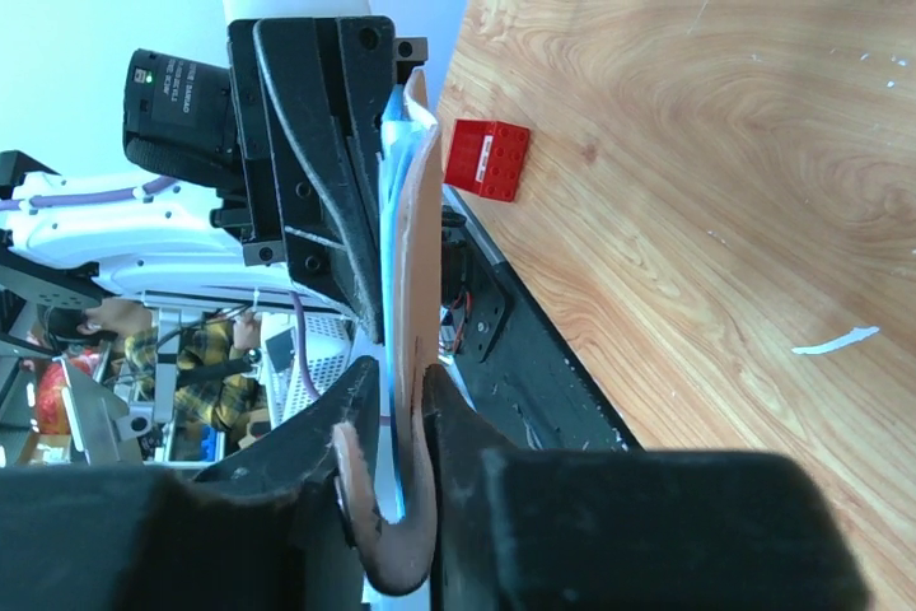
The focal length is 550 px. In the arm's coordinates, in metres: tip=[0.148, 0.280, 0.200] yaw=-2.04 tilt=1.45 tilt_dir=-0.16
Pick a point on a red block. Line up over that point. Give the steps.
Red block: at (487, 153)
Spot straight below the gripper: (841, 409)
Gap right in the picture ≈ -0.203 m
Gap up in the picture ≈ 0.248 m
Picture right, in the arm's axes = (cos(yaw), sin(yaw)) = (cos(-2.04), sin(-2.04)) = (-0.452, -0.892)
Picture up, in the arm's axes = (-sin(yaw), cos(yaw)) = (0.892, -0.452)
Move = gap right · picture right + gap up · picture up = -0.203 · (-0.452, -0.892) + 0.248 · (0.892, -0.452) = (0.313, 0.069) m
Goal = tip + move = (0.148, 0.280) + (0.313, 0.069) = (0.461, 0.349) m
Distance to move = √(0.313² + 0.069²) = 0.321 m
Already lined up (within 0.02 m)? 0.321 ≥ 0.02, so no
